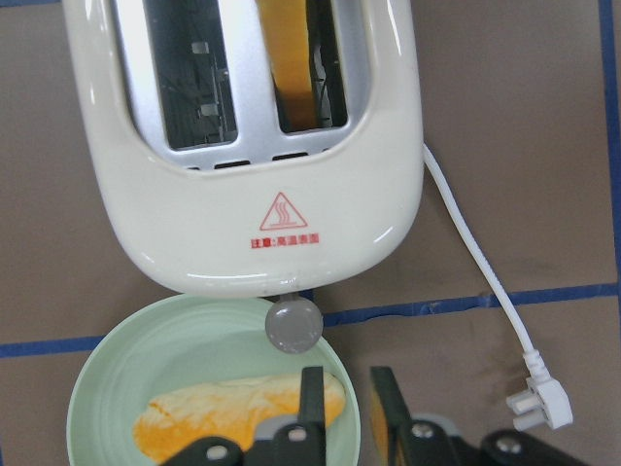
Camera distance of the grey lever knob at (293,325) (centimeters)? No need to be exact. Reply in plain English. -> Measured from the camera, the grey lever knob at (293,325) is 19 cm away.
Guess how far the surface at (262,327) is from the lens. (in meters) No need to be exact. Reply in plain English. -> The camera sees the surface at (262,327) at a depth of 0.32 m.
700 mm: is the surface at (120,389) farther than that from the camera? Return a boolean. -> False
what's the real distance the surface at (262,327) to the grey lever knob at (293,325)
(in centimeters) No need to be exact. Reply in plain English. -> The Euclidean distance from the surface at (262,327) to the grey lever knob at (293,325) measures 14 cm.
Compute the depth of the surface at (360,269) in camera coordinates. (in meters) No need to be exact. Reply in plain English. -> The surface at (360,269) sits 0.18 m from the camera.
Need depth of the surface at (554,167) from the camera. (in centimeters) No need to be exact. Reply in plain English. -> Along the camera's viewing axis, the surface at (554,167) is 32 cm out.
